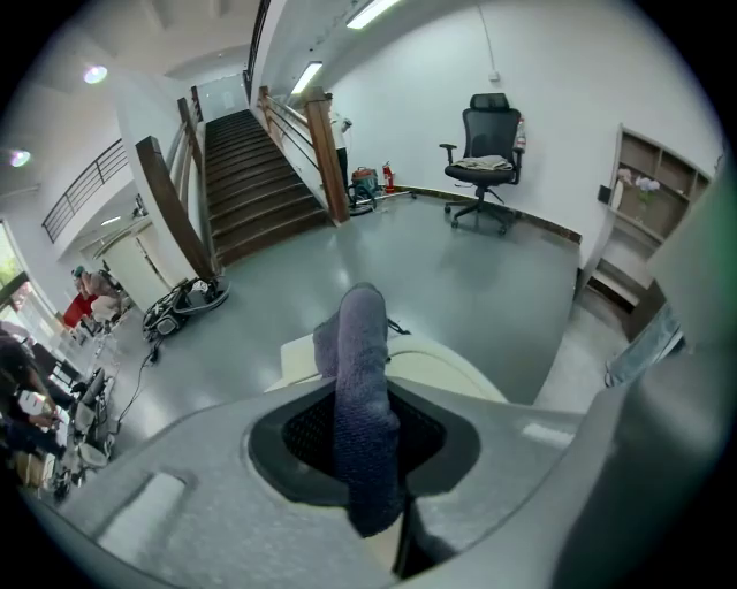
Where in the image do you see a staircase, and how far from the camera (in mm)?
(248, 173), 1784 mm

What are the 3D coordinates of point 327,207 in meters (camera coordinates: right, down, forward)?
(-0.407, -0.880, 1.690)

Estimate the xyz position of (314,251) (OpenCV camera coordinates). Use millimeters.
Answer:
(-395, -309, 1279)

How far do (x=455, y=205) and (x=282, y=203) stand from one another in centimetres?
180.3

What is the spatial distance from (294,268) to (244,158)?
2.393 metres

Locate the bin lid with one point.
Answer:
(456, 372)

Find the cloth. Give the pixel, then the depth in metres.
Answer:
(361, 414), 0.071 metres

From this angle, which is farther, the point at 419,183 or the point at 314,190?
the point at 419,183

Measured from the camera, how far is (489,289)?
0.727 metres

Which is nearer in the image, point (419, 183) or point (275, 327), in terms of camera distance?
point (275, 327)

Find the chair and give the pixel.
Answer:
(489, 129)

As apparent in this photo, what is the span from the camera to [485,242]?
1045mm

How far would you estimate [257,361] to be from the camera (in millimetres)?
618

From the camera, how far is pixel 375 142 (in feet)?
7.277

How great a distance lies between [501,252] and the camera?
928 millimetres

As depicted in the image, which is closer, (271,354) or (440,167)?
(271,354)

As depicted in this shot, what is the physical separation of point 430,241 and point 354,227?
0.722 metres

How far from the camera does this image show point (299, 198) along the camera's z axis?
1.748 metres

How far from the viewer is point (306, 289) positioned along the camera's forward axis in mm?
940

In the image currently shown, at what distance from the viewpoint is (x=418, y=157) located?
1845 millimetres

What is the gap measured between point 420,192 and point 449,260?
169.1cm
